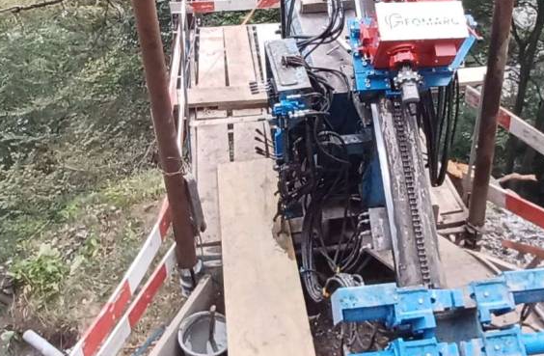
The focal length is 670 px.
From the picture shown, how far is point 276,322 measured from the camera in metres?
3.65

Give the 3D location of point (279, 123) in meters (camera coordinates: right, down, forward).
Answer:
(0.05, -0.32, 3.94)

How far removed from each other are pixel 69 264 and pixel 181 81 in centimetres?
253

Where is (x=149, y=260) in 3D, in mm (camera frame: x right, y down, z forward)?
(-645, 432, 3826)

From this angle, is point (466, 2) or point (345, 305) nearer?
point (345, 305)

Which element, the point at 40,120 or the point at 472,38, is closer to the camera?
the point at 472,38

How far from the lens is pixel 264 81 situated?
478cm

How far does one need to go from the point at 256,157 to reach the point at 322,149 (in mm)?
1544

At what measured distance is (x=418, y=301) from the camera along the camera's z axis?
9.24 feet

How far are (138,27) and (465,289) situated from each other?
6.10 ft

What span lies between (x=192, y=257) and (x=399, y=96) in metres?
1.55

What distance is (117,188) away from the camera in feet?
27.0

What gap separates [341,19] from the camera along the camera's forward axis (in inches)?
177

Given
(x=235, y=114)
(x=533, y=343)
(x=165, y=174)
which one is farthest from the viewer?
(x=235, y=114)

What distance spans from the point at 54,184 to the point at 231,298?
26.7ft

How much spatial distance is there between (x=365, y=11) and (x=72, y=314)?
4.00 meters

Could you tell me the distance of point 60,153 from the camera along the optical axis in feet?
38.5

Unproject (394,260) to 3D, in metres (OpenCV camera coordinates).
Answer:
(0.60, 0.39, 3.29)

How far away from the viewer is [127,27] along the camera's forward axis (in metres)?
10.9

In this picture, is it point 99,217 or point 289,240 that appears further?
point 99,217

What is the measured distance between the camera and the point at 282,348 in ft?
11.5

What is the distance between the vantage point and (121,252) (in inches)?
265

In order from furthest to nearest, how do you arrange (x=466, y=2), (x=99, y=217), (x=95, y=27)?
(x=466, y=2)
(x=95, y=27)
(x=99, y=217)
